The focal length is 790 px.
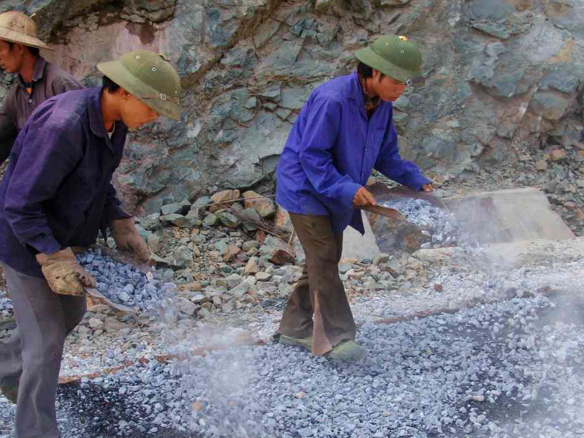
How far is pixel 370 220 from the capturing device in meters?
7.80

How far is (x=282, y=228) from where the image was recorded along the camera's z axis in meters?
7.77

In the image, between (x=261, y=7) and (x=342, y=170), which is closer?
(x=342, y=170)

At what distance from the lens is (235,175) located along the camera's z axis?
8286 mm

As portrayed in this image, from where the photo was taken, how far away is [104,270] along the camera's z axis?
563 centimetres

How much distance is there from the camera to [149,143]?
801cm

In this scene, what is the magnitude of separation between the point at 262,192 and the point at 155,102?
5181 millimetres

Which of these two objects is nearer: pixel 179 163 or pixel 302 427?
pixel 302 427

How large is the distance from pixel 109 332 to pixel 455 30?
5489mm

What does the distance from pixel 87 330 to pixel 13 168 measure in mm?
2574

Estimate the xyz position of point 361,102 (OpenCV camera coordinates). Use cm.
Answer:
(38, -63, 435)

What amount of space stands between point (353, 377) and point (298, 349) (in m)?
0.49

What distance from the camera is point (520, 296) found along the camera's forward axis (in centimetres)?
579

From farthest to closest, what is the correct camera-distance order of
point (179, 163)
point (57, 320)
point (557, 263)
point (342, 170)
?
point (179, 163) → point (557, 263) → point (342, 170) → point (57, 320)

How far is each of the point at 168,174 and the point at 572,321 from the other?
4.36 m

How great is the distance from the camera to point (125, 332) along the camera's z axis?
557 cm

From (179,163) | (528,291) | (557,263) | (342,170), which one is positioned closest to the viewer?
(342,170)

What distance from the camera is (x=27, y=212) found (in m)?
3.17

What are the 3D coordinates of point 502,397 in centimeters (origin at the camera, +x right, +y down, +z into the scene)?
(114, 97, 426)

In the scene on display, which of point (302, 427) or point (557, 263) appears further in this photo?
point (557, 263)

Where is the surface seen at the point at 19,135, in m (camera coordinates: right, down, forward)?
(-1.13, -0.35, 3.30)

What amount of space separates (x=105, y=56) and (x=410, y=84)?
10.8 ft

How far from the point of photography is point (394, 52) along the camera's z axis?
4.11 meters
